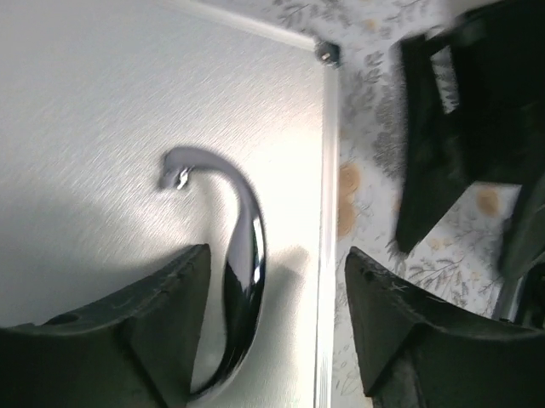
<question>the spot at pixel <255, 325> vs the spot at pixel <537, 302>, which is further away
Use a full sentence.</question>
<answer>From the camera's viewpoint, the farther of the spot at pixel <255, 325> and the spot at pixel <537, 302> is the spot at pixel <537, 302>.</answer>
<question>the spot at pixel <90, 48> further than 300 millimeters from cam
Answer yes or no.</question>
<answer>No.</answer>
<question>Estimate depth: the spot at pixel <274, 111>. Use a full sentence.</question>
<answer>The distance between the lens and the spot at pixel <274, 111> is 184 millimeters.</answer>
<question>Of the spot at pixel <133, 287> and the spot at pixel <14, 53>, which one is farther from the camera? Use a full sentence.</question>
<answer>When the spot at pixel <14, 53> and the spot at pixel <133, 287> are compared by camera distance, the farther is the spot at pixel <14, 53>.</answer>
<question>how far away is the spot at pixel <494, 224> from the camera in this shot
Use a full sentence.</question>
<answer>The camera is separated from the spot at pixel <494, 224> by 450 millimeters.</answer>
